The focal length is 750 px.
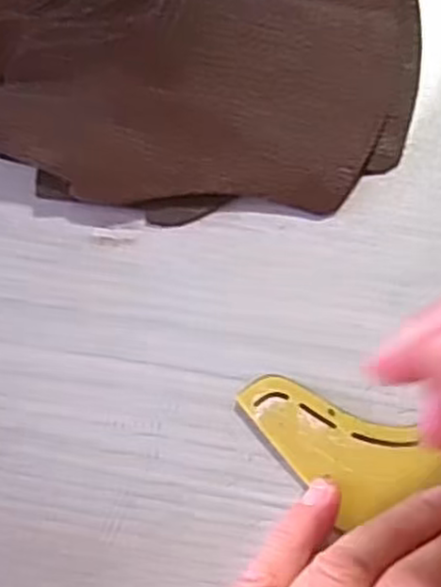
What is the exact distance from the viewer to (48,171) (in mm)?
264

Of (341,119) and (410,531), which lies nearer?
(410,531)

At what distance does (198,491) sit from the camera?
0.243 m

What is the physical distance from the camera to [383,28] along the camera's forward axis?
0.265m

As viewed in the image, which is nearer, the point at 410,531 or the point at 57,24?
the point at 410,531

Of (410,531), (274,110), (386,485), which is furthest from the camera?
(274,110)

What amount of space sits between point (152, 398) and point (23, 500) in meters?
0.054

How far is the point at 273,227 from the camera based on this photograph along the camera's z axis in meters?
0.264

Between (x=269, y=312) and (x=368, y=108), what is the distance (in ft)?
0.258

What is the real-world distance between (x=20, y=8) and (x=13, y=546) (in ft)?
0.593

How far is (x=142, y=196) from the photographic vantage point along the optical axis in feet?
0.863

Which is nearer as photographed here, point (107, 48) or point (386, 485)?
point (386, 485)

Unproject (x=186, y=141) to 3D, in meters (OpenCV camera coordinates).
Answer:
(-0.011, -0.051, 0.262)

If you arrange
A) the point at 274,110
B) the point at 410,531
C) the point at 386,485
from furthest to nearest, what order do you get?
the point at 274,110 > the point at 386,485 > the point at 410,531

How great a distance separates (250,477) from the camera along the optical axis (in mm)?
243

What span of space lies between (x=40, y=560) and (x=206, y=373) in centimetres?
8.1

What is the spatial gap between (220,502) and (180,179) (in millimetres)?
110

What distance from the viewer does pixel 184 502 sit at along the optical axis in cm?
24.2

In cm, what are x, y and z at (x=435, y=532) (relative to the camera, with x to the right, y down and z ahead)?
(6.4, 7.1, 21.4)

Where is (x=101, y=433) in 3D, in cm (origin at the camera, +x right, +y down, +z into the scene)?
(-4.0, 4.8, 25.0)

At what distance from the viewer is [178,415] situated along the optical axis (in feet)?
0.820

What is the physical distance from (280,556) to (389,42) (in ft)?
0.579

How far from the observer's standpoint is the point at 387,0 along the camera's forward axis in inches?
10.51
